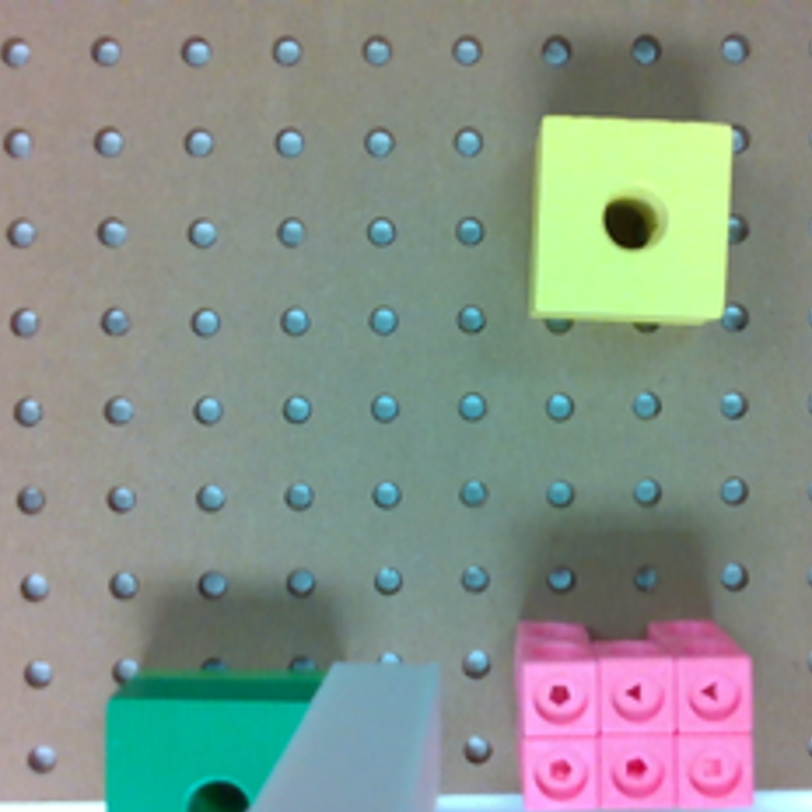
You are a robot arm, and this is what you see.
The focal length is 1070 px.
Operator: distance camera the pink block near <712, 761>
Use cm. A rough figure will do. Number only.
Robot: 28
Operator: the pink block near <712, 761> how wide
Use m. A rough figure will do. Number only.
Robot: 0.02
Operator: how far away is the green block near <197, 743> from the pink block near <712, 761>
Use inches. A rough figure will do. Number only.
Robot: 5
